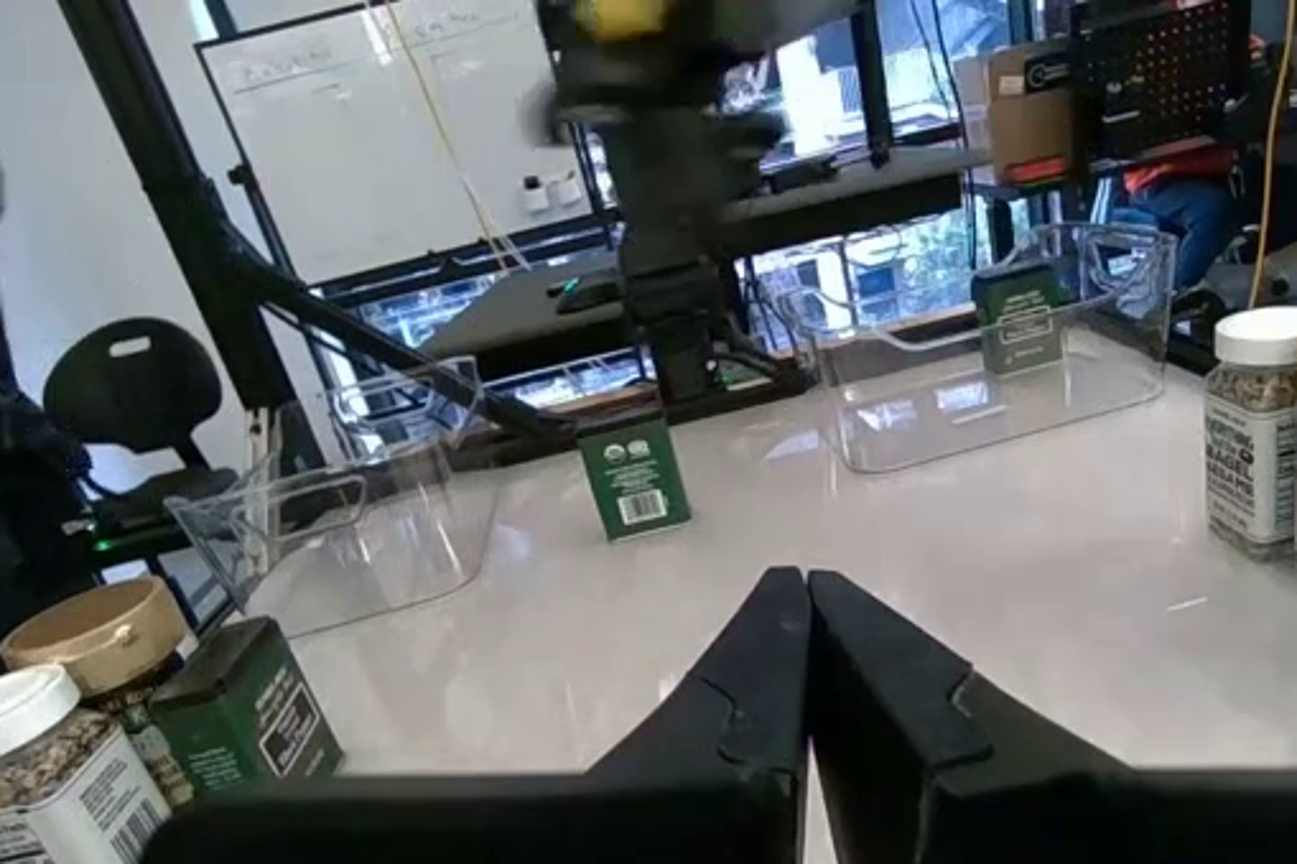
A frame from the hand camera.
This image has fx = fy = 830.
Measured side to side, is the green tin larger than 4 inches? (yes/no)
no
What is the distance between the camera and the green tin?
21.2 inches
